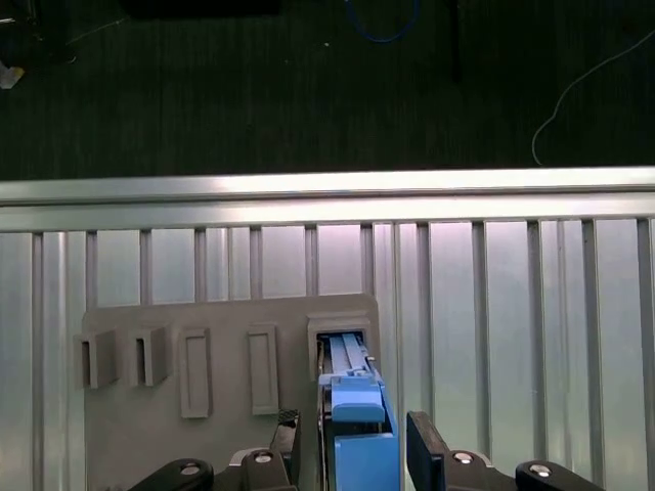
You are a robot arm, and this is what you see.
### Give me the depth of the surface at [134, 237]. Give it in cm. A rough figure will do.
29

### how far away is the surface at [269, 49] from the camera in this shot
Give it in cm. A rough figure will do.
112

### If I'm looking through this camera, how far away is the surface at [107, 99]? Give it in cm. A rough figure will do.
112

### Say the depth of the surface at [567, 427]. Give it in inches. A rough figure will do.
11

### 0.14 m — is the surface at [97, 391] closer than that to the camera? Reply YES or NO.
NO

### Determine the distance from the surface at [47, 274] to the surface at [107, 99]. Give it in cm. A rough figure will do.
103

